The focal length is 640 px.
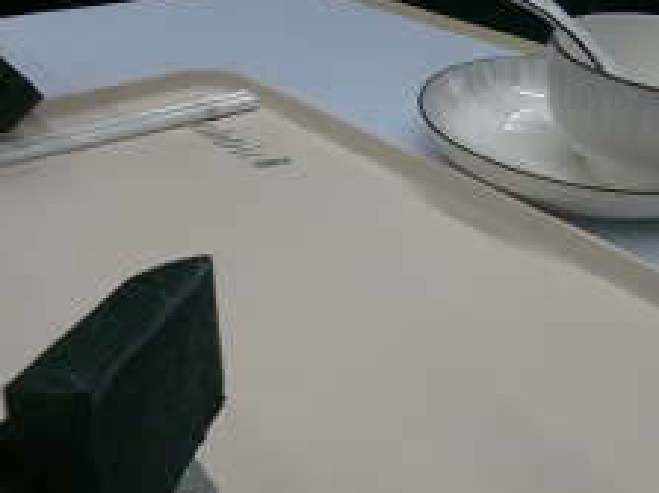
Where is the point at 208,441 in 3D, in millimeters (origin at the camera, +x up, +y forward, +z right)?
(-57, 192, -34)

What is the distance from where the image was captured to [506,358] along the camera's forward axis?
8.48 inches

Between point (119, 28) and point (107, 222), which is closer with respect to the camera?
point (107, 222)

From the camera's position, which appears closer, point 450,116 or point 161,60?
point 450,116

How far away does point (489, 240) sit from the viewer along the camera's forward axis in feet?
0.91

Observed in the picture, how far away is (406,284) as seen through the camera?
0.829 feet

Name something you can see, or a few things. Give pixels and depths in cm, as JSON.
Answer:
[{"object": "spoon", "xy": [562, 19], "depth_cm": 30.8}, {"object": "chopsticks", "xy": [10, 146], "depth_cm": 34.8}, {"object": "white plate", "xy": [497, 119], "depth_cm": 38.1}]

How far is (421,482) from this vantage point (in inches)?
6.91

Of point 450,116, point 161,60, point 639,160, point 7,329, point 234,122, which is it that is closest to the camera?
point 7,329

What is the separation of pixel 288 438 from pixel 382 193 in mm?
154

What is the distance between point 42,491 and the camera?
0.07 metres

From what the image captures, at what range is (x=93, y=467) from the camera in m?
0.07

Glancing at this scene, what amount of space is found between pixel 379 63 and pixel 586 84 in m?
0.25

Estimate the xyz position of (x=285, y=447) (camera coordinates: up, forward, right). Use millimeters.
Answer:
(-58, 188, -12)

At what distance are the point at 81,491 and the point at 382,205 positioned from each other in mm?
250

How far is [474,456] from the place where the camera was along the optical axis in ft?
0.60

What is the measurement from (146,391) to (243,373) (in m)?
0.14

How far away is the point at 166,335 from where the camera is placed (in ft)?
0.26
